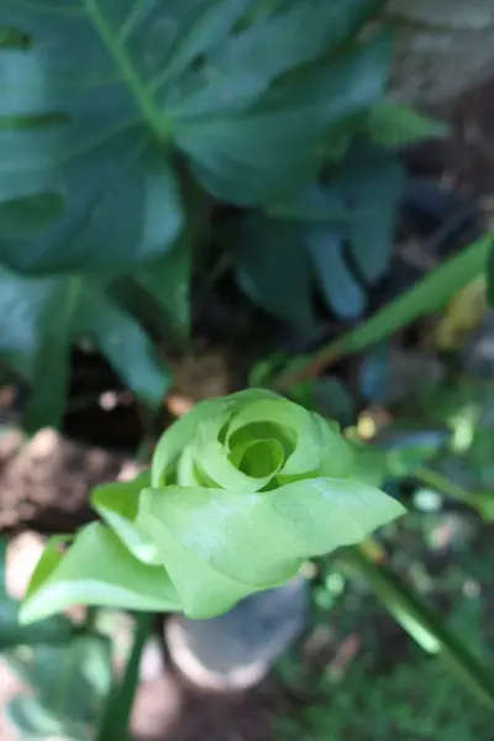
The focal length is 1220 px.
the light green petal at (x=267, y=525) estimated length: 0.116 metres
the light green petal at (x=267, y=525) depth: 0.543 metres
